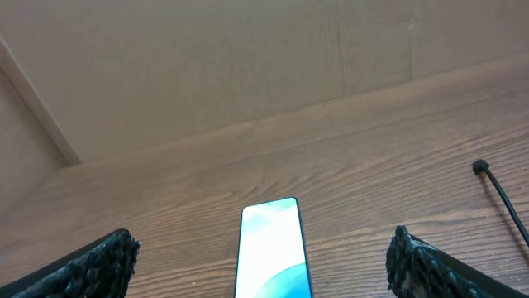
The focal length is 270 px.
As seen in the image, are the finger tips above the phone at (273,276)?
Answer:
Yes.
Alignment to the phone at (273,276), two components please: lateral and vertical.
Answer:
0.8 centimetres right, 15.4 centimetres down.
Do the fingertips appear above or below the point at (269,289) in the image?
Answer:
Above.
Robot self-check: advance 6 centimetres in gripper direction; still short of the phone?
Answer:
Yes.
